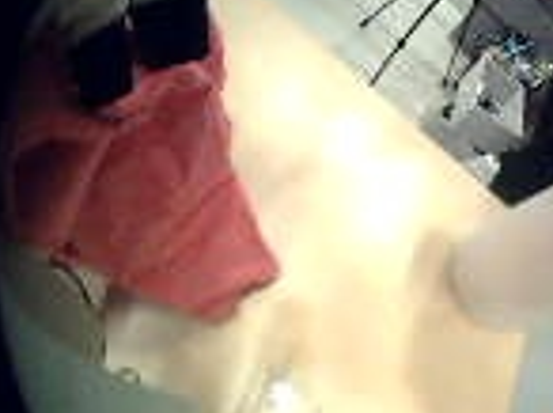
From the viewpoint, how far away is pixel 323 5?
1640mm

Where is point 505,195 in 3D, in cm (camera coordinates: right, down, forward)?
(95.3, -6.3, 97.9)

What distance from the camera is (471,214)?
37.9 centimetres

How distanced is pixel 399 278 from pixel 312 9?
174.9cm

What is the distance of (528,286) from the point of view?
0.196 meters

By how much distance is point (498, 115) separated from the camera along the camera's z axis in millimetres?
1128

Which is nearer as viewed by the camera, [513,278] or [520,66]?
[513,278]

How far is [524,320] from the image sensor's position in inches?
8.51

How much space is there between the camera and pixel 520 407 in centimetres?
52.6

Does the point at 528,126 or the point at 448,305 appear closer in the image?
the point at 448,305

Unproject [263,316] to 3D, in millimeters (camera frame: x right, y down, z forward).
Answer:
(-22, 112, 330)

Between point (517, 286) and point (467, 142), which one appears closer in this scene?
point (517, 286)

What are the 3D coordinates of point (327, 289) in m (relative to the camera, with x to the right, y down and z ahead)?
(0.052, 0.094, 0.339)

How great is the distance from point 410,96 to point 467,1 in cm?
161.4

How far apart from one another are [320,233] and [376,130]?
181 mm

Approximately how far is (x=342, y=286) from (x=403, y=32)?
1.887m

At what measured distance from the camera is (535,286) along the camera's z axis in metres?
0.186

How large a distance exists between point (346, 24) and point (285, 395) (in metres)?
1.813

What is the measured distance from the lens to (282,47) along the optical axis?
47.0 centimetres

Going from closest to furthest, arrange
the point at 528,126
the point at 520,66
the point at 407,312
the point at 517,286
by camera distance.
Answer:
the point at 517,286
the point at 407,312
the point at 528,126
the point at 520,66

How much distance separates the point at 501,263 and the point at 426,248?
4.97 inches

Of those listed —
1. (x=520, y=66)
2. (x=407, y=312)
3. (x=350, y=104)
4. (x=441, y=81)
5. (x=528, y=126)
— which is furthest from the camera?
(x=441, y=81)

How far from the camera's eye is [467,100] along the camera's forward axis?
1.014 metres
